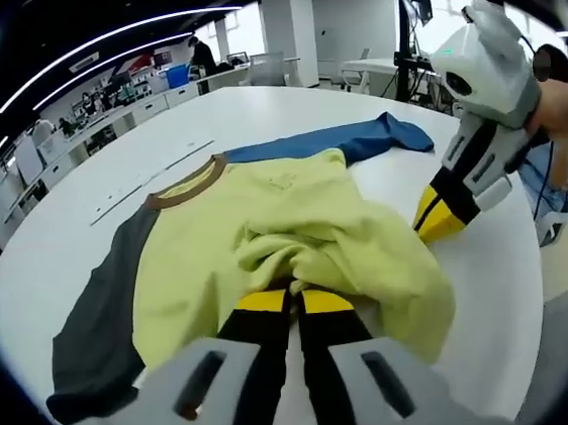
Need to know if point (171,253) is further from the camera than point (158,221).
No
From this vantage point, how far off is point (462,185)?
12.3 centimetres
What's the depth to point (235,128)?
42.4 centimetres
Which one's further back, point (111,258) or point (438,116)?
Point (438,116)
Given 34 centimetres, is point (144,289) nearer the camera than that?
Yes
